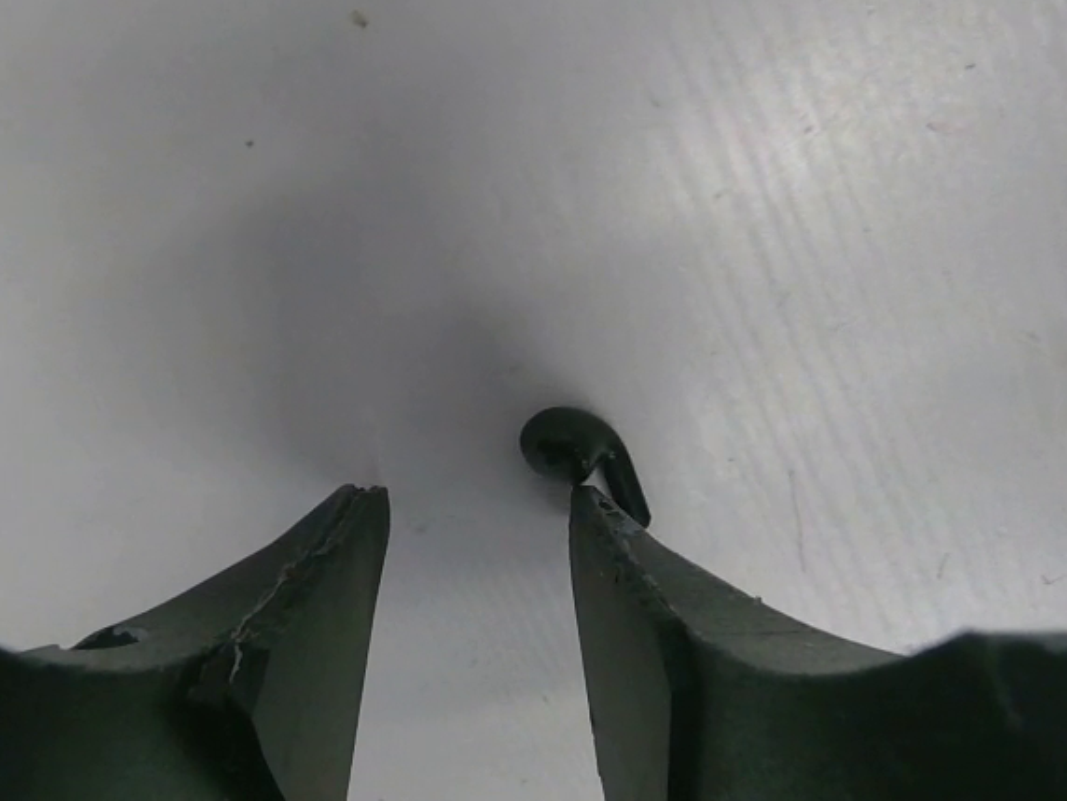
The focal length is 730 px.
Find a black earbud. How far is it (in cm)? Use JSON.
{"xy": [568, 441], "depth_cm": 14.1}
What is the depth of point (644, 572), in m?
0.096
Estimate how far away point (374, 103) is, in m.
0.127
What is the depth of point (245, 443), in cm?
15.4
